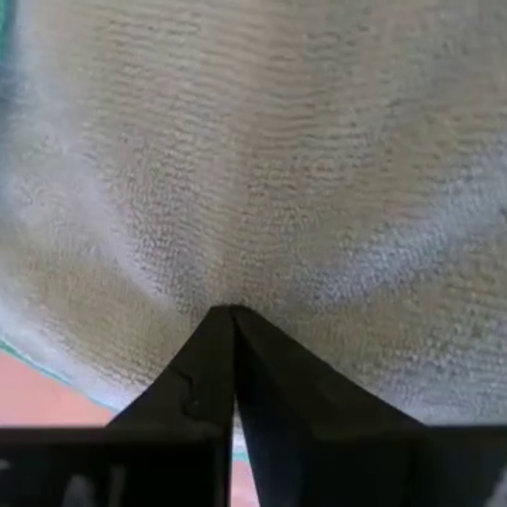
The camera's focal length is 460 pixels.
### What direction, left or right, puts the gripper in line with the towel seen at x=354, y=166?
right

